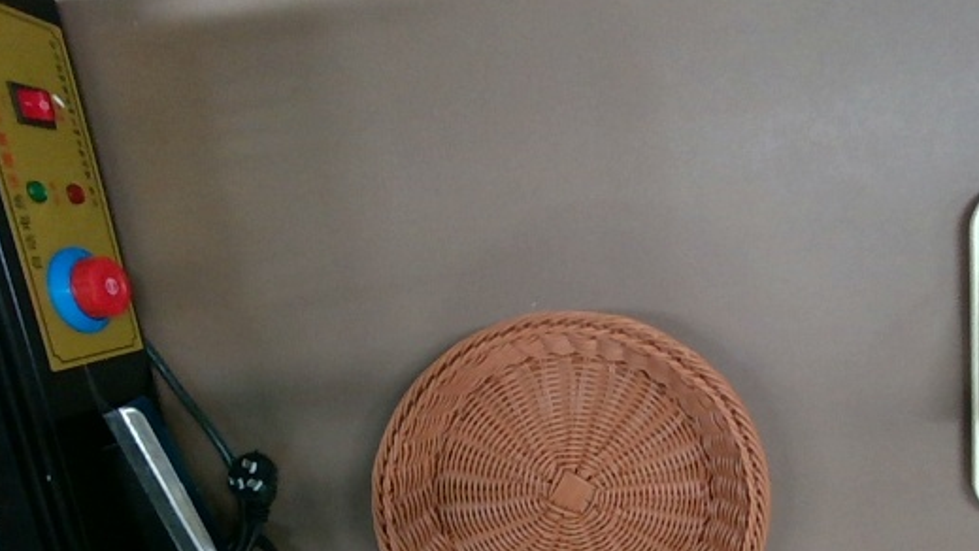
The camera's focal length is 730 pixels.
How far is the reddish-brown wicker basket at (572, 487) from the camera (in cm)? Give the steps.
Physical span ~ 28.9 cm
Opposite edges: (374, 499), (768, 499)
Span in pixels = 768 - 374 = 394 px
Depth = focal length * physical span / span in pixels = 730 * 28.9 / 394 = 53.5 cm
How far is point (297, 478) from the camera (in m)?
0.594
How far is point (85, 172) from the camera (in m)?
0.521
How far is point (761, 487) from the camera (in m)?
0.531
